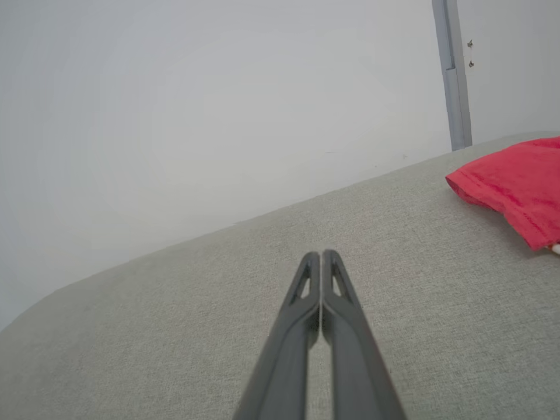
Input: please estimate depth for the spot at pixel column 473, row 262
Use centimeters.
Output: 22.7 centimeters
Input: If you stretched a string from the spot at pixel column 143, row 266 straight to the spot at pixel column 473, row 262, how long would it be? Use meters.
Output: 0.493 meters
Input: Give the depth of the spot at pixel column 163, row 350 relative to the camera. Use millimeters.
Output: 298 millimeters
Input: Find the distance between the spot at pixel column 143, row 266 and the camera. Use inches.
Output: 20.4 inches
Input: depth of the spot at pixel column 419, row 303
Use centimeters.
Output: 21.7 centimeters
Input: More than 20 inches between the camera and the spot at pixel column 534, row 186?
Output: No
